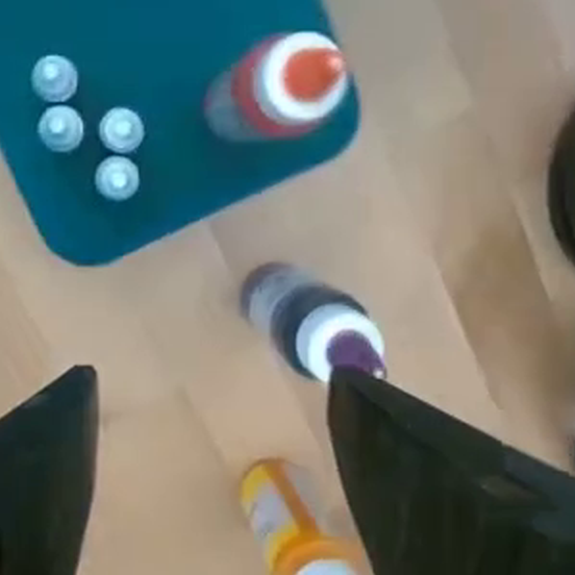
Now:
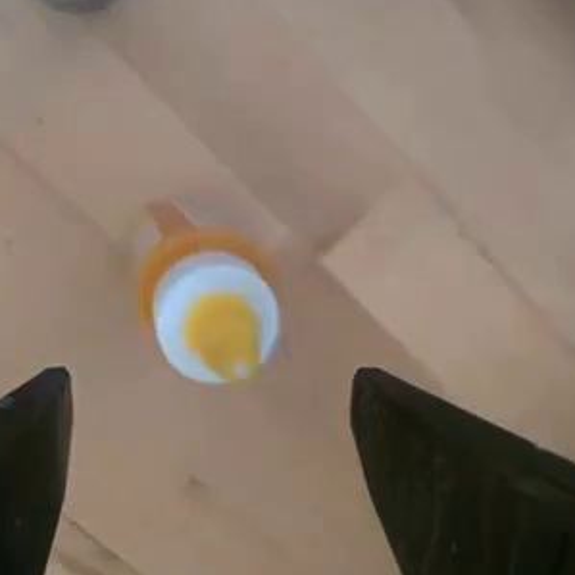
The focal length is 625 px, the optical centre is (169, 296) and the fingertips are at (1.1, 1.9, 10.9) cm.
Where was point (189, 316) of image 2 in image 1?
out of view
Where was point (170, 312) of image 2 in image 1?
out of view
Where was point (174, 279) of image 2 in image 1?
out of view
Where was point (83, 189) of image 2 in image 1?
[224, 437]
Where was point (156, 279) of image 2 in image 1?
[294, 573]
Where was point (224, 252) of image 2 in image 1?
[337, 559]
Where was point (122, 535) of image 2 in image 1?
out of view
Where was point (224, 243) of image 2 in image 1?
[336, 550]
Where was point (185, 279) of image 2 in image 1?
out of view
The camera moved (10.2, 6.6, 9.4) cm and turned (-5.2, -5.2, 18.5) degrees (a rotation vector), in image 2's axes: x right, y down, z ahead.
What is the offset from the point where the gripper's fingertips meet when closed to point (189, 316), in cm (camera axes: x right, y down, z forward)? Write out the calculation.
In image 1: out of view, so can't triangulate
Depth by eye ≈ 13.7 cm
Right of the camera = (x − centre x) × depth ÷ focal length = (189 − 169) × 13.7 ÷ 625 = 0.4 cm
Down from the camera = (y − centre y) × depth ÷ focal length = (316 − 296) × 13.7 ÷ 625 = 0.4 cm
Offset = (right, down, depth) − fingertips = (0.4, 0.4, 13.7) − (1.1, 1.9, 10.9) = (-0.7, -1.5, 2.8) cm
Between the fingers? no
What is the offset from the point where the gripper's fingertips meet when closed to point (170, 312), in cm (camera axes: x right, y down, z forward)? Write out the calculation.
In image 1: out of view, so can't triangulate
Depth by eye ≈ 14.0 cm
Right of the camera = (x − centre x) × depth ÷ focal length = (170 − 169) × 14.0 ÷ 625 = 0.0 cm
Down from the camera = (y − centre y) × depth ÷ focal length = (312 − 296) × 14.0 ÷ 625 = 0.4 cm
Offset = (right, down, depth) − fingertips = (0.0, 0.4, 14.0) − (1.1, 1.9, 10.9) = (-1.1, -1.5, 3.1) cm
Between the fingers? no
